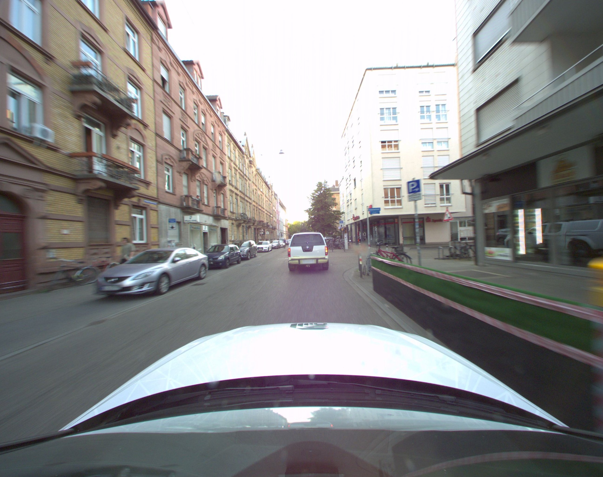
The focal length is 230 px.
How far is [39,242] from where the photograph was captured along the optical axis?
795cm

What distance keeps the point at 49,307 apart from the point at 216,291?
4213 mm

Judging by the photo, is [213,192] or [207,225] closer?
[207,225]

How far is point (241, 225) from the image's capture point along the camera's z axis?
3259 centimetres

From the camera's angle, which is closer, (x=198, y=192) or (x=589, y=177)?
(x=589, y=177)

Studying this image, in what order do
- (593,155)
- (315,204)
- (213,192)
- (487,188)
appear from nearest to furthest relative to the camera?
1. (593,155)
2. (487,188)
3. (213,192)
4. (315,204)

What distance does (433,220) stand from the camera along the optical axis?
81.2ft

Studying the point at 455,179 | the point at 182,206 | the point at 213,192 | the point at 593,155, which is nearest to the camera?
the point at 593,155

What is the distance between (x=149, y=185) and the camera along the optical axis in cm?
1376

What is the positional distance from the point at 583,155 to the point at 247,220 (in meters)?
31.1

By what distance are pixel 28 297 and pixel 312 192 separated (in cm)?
3986

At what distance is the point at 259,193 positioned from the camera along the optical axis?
157 feet

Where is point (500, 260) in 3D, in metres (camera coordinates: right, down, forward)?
(7.03, 0.82, 8.12)

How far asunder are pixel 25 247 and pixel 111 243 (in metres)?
3.04

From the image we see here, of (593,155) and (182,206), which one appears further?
(182,206)

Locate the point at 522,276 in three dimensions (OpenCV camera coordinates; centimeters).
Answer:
(626, 113, 652)

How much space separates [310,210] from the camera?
47.4 meters

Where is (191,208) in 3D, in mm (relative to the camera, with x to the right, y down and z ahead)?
(-8732, -2198, 17261)

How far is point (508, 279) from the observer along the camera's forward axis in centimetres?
628

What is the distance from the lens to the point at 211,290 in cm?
717

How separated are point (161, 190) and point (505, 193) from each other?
59.1 ft

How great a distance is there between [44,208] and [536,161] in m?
16.3

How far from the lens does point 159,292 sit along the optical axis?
7011 mm
